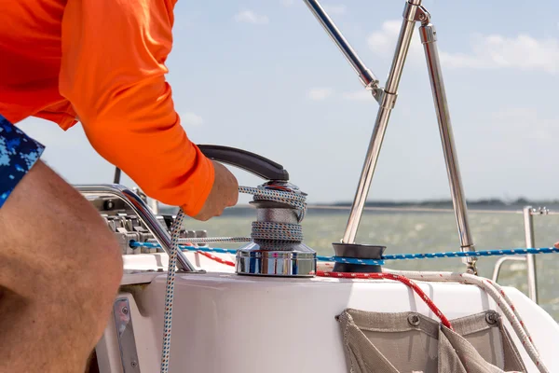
Please check if the stainless steel tube @ <447, 138>'s width goes beyond 0.01m. Answer: yes
Please check if the winch @ <270, 218>'s width goes beyond 0.3m. Answer: no
Please check if the black winch handle's width goes beyond 0.08m. Answer: no
Which of the stainless steel tube @ <447, 138> or the black winch handle is the shorter distance from the camera? Answer: black winch handle
How much does the stainless steel tube @ <447, 138> measure along its longest side (metres)? Digits only. Answer: 0.58
Guess the length of the shiny chrome fitting @ <277, 260>. (Unit: metres) Digits only. Answer: 0.16
